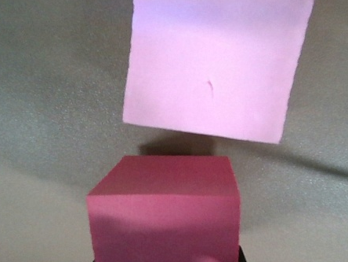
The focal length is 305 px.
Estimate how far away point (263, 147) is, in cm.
18.0
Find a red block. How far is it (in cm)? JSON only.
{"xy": [162, 237], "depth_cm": 12.0}
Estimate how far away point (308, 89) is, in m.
0.169
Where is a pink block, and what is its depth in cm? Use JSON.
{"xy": [214, 55], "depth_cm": 11.0}
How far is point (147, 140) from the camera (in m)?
0.181
